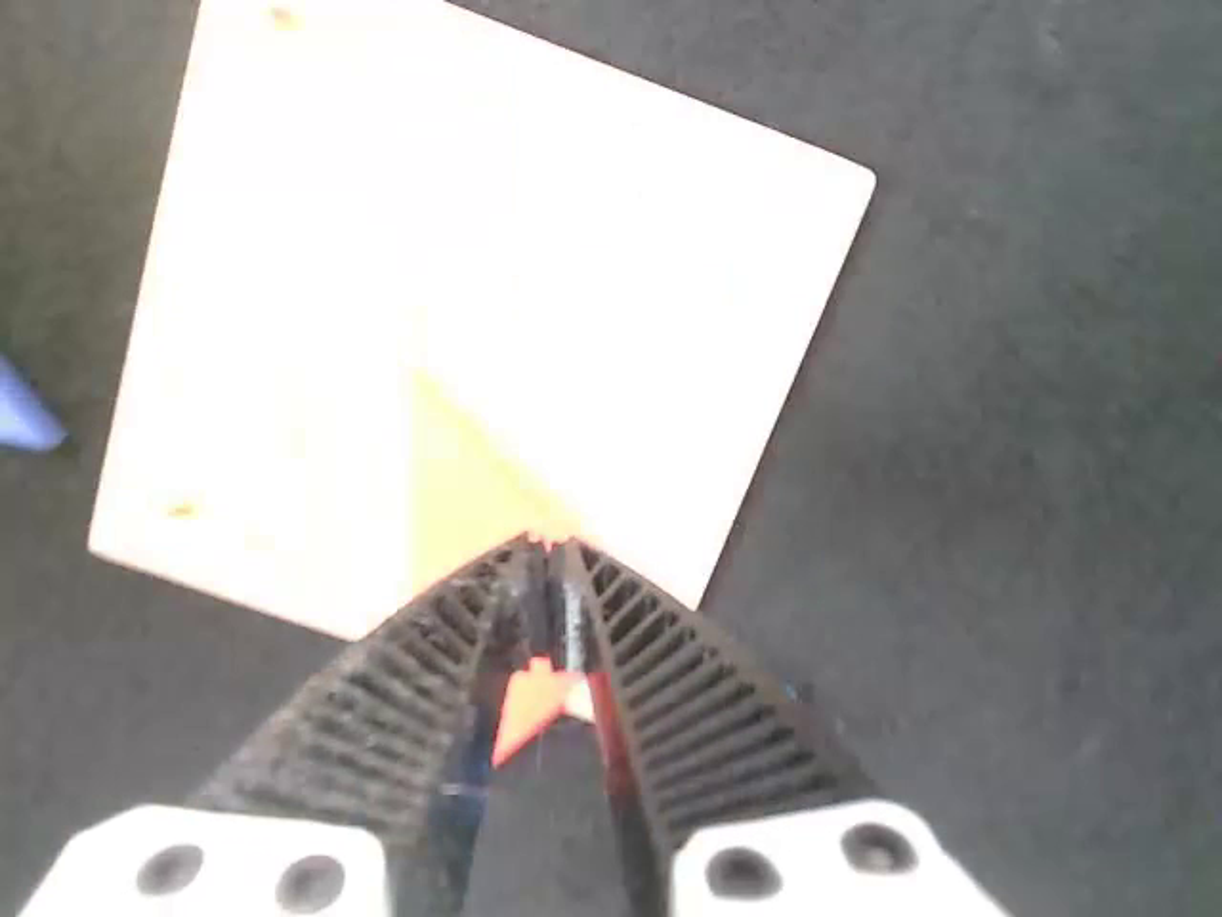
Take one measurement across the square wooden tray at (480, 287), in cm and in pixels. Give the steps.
True size ~ 12.7 cm
Opposite edges: (151, 239), (765, 446)
Size in the image = sqrt((765 - 151)**2 + (446 - 239)**2) = 648 px
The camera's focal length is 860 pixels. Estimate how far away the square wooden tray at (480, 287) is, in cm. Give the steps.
Distance from the camera = focal length * true size / size in the image = 860 * 12.7 / 648 = 16.9 cm
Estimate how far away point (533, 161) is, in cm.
16.7
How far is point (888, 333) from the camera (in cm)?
17.8
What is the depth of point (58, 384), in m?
0.18
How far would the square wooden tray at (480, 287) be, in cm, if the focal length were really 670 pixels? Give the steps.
Distance from the camera = focal length * true size / size in the image = 670 * 12.7 / 648 = 13.1 cm
